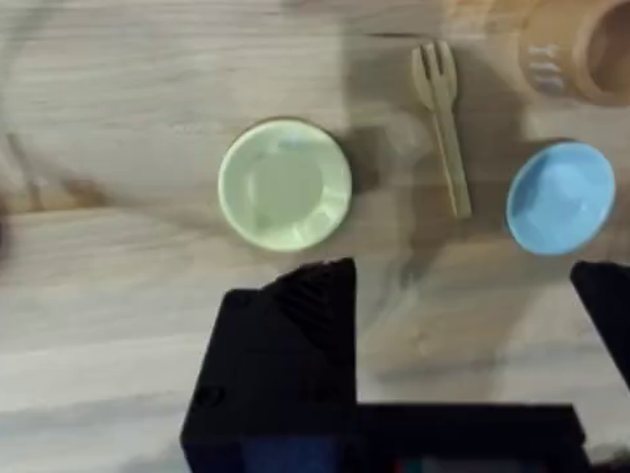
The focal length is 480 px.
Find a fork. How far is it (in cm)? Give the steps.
Location: (442, 125)
Edges: (429, 42), (458, 217)
Apparent size = sqrt((458 - 429)**2 + (217 - 42)**2) = 177 px
Actual size ~ 11.3 cm
Depth = focal length * actual size / apparent size = 480 * 11.3 / 177 = 30.6 cm
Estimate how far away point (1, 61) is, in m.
0.244
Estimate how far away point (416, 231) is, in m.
0.326
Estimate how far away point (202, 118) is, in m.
0.273
